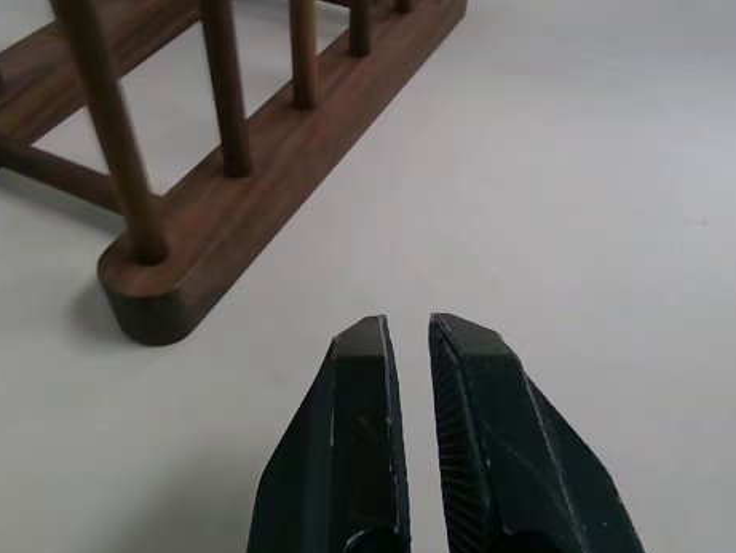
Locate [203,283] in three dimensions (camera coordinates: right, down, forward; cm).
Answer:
(-4.1, 0.2, 15.5)

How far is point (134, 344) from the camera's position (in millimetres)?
154

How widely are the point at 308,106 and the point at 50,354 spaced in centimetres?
10.2

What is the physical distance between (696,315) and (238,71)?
5.19 inches

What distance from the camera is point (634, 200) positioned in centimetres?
19.4

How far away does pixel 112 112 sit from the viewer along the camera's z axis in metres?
0.120

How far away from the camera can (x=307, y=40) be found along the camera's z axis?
0.584 feet

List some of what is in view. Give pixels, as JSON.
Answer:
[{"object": "dish rack", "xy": [209, 138]}]

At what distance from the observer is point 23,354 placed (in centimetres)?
15.0

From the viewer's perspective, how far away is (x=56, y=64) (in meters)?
0.210

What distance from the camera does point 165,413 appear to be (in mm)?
142

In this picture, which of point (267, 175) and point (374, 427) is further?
point (267, 175)

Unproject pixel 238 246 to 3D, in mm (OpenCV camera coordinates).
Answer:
(-34, -8, 165)

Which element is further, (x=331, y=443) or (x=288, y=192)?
(x=288, y=192)

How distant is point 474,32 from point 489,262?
13.3cm

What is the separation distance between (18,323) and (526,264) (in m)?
0.134

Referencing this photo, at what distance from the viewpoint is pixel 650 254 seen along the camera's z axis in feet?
0.587

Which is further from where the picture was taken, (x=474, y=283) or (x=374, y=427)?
(x=474, y=283)
